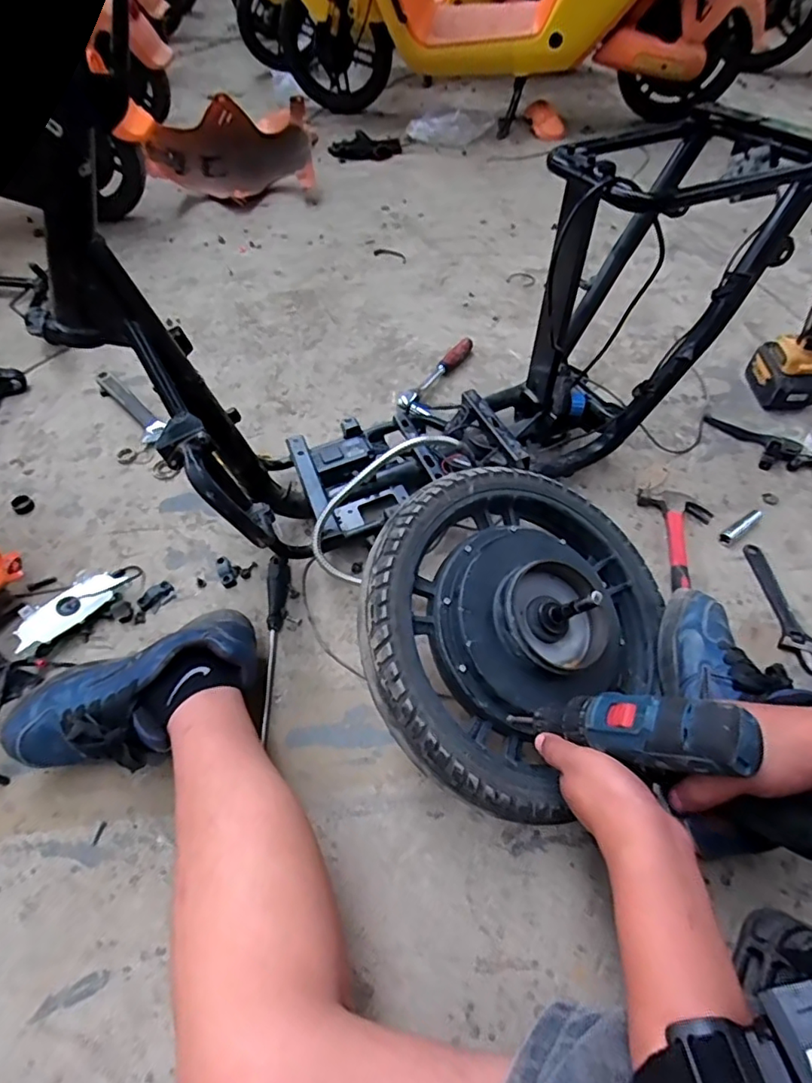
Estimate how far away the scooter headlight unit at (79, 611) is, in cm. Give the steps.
Edges: (15, 651), (141, 569)
Physical size ~ 20.6 cm
Apparent size = sqrt((141 - 15)**2 + (651 - 569)**2) = 150 px
Focal length ~ 550 px
Distance = focal length * physical size / apparent size = 550 * 20.6 / 150 = 75.5 cm
